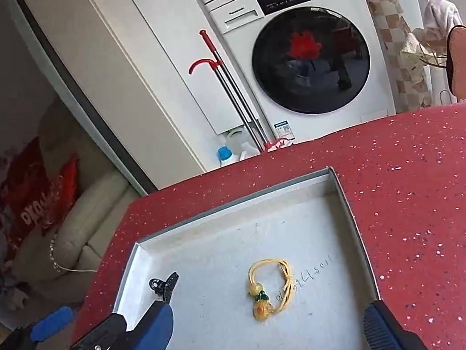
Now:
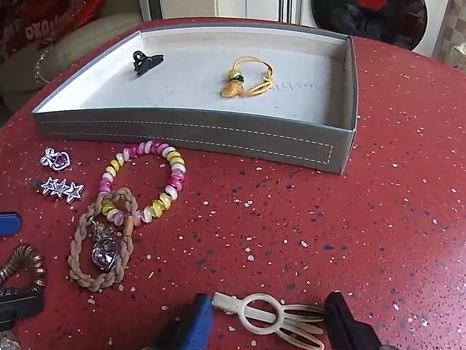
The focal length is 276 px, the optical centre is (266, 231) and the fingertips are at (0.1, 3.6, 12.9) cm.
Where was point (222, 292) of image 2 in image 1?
out of view
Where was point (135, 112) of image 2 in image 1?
out of view
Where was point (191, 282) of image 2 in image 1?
out of view
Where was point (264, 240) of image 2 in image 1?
out of view
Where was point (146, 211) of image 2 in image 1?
out of view
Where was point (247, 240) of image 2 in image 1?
out of view
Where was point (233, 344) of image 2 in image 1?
out of view
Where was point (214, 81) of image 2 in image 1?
[241, 296]
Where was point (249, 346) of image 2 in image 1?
out of view
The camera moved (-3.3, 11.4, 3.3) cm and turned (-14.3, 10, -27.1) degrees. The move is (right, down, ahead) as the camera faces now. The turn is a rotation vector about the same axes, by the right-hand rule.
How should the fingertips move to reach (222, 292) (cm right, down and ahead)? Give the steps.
In image 1: out of view, so can't triangulate
Depth: about 13.2 cm
Right of the camera = (x - centre x) * depth / focal length = (222 - 266) * 13.2 / 276 = -2.1 cm
Down from the camera = (y - centre y) * depth / focal length = (292 - 231) * 13.2 / 276 = 2.9 cm
From the fingertips = (right, down, depth) - fingertips = (-2.1, 2.9, 13.2) - (0.1, 3.6, 12.9) = (-2.2, -0.7, 0.3) cm
Between the fingers? maybe
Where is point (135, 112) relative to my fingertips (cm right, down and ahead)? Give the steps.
In image 1: out of view, so can't triangulate
Depth: about 15.9 cm
Right of the camera: about -8.9 cm
Down from the camera: about -8.1 cm
From the fingertips = (right, down, depth) - fingertips = (-8.9, -8.1, 15.9) - (0.1, 3.6, 12.9) = (-9.0, -11.7, 3.0) cm
Between the fingers? no
